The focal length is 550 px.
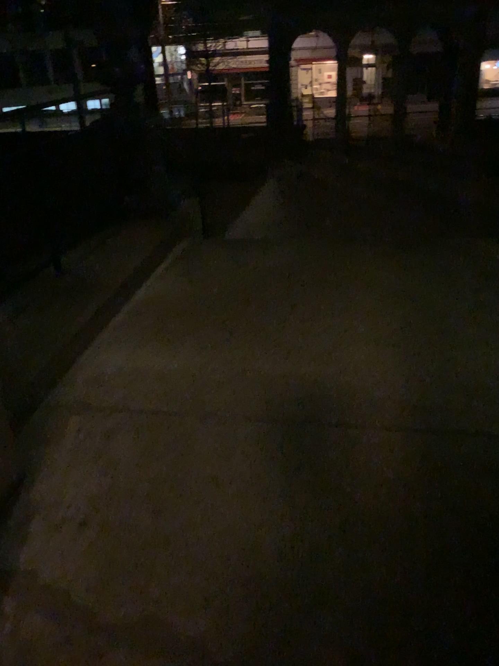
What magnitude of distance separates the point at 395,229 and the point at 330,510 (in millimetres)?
3258

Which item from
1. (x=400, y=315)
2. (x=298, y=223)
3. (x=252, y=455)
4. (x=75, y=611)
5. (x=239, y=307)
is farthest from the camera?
(x=298, y=223)

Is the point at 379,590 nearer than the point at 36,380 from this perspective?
Yes

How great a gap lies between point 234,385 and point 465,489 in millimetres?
1126

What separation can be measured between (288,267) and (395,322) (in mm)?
1077

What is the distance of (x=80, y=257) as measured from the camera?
3820 millimetres

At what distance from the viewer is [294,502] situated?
1.96 m

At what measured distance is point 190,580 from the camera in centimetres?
170

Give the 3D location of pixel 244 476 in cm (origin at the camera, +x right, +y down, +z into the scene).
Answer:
(-2, 57, 209)

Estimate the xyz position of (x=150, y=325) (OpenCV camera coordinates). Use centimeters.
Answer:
(-57, 0, 324)

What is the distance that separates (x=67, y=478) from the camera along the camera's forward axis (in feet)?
6.98

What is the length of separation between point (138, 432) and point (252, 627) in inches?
40.3

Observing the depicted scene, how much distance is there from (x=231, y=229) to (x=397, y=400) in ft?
9.19

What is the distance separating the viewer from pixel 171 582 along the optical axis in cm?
169

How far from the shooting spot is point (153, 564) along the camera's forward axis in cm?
175

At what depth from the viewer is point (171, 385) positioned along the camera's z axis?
8.79 ft

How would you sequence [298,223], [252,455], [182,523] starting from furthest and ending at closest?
[298,223], [252,455], [182,523]

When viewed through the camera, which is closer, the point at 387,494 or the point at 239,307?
the point at 387,494

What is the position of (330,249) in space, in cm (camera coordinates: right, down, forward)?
(63, -59, 427)

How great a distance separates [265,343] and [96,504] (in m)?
1.30

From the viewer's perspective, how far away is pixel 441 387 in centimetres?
252

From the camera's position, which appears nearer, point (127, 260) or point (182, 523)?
point (182, 523)

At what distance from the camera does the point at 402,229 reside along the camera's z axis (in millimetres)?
4648
